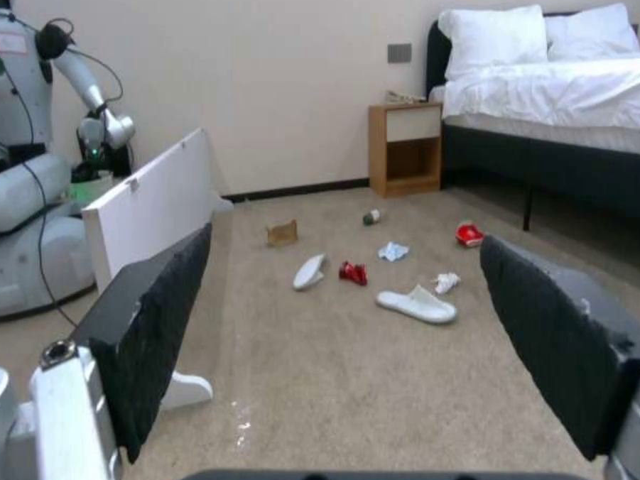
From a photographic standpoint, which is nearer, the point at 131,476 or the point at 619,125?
the point at 131,476

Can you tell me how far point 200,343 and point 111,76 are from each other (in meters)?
1.686

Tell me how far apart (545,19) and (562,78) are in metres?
1.471

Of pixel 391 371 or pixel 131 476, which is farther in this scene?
pixel 391 371

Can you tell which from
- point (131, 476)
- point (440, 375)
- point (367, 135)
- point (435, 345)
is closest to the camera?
point (131, 476)

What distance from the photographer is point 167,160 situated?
48.24 inches

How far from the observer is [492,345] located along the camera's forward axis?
0.990 metres

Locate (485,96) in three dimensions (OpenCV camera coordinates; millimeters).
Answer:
(877, -571, 1844)

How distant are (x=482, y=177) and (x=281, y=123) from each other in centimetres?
150.3

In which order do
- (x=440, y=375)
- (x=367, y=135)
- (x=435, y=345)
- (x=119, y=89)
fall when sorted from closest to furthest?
(x=440, y=375) → (x=435, y=345) → (x=119, y=89) → (x=367, y=135)

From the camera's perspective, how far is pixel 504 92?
171.4 cm

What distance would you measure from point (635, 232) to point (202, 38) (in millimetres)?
2423

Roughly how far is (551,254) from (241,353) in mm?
1296

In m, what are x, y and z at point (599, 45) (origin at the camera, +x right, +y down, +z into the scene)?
(1.968, -1.030, 2.457)

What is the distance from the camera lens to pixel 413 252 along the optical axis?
156.5 centimetres

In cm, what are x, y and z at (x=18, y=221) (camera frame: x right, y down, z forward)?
(-107.6, -4.9, 123.3)

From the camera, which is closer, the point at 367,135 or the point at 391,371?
the point at 391,371

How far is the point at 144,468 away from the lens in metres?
0.730

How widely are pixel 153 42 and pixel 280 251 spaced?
1.332 meters

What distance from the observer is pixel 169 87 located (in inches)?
86.34

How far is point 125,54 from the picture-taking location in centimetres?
210.1

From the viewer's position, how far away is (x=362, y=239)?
68.32 inches

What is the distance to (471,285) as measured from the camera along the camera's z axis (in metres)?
1.286
